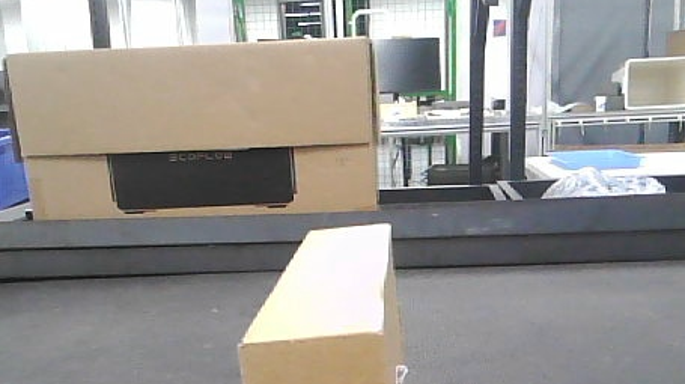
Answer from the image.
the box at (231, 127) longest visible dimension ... 19.3 inches
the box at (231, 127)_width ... 8.7 inches
